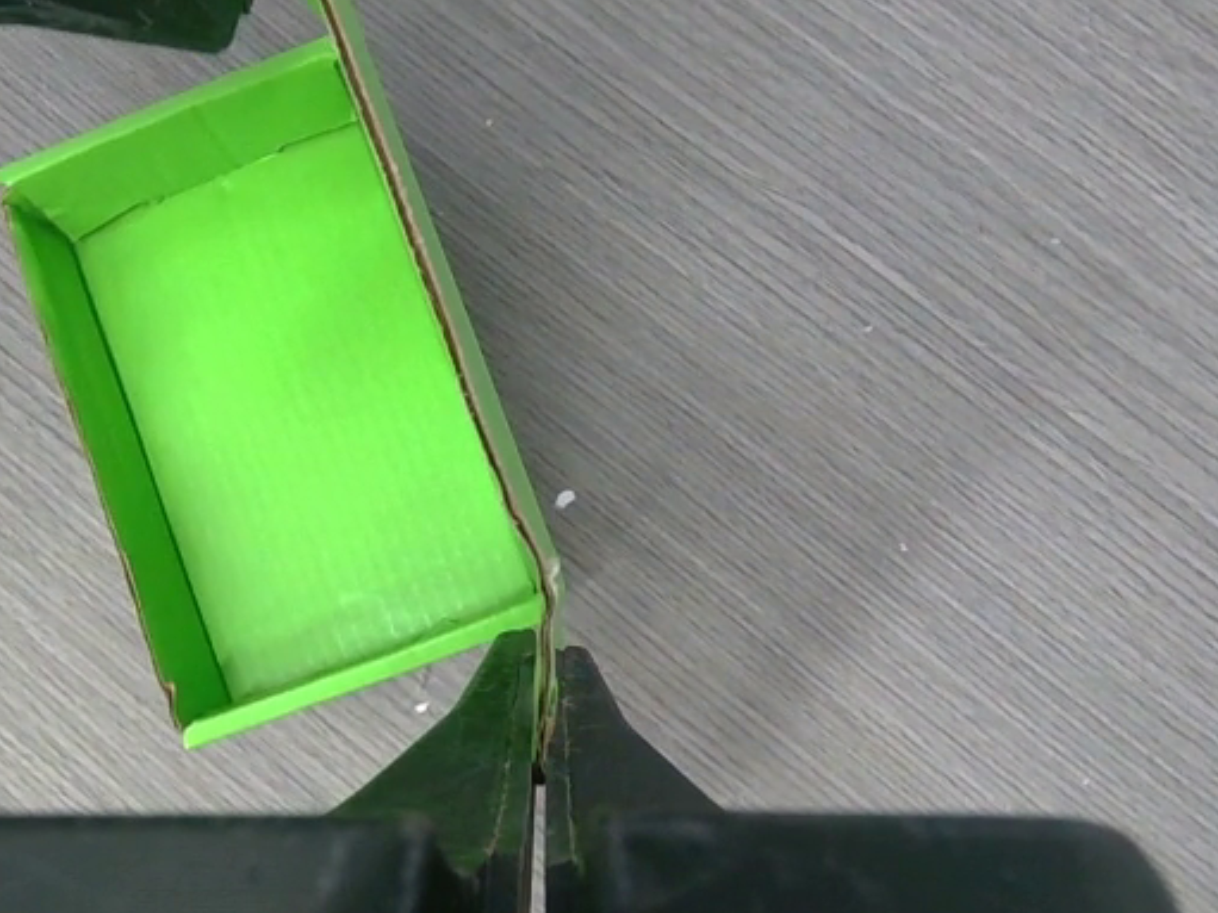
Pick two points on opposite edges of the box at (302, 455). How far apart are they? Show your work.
Physical size ≈ 13.0 cm
Edges: (177, 96), (381, 681)
Size in the image = √((381 − 177)² + (681 − 96)²) = 620 px
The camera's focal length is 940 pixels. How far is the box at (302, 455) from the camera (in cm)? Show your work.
Distance = focal length × physical size ÷ size in the image = 940 × 13.0 ÷ 620 = 19.7 cm
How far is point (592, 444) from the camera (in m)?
0.228
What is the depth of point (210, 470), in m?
0.216
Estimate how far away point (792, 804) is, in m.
0.224
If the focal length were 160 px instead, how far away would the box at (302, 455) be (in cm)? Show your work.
Distance = focal length × physical size ÷ size in the image = 160 × 13.0 ÷ 620 = 3.4 cm
